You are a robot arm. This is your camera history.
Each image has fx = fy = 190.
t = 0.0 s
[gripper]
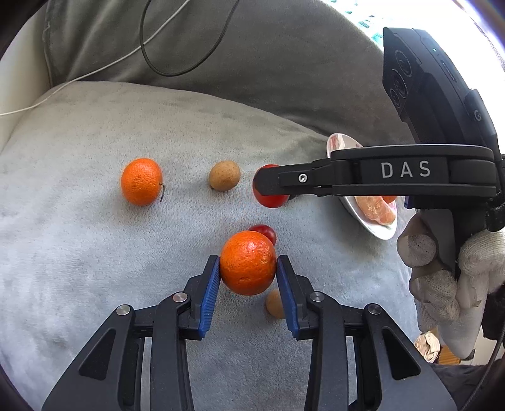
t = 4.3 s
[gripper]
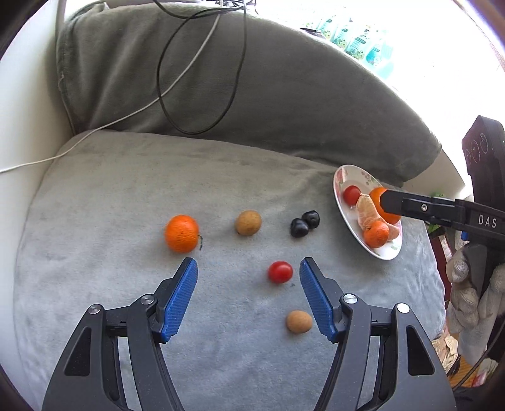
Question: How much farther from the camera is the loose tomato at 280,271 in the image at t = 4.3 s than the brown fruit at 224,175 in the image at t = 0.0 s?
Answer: 1.1 inches

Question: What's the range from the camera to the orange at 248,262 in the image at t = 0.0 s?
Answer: roughly 4.0 inches

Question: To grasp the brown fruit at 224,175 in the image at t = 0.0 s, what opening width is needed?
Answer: roughly 1.2 inches

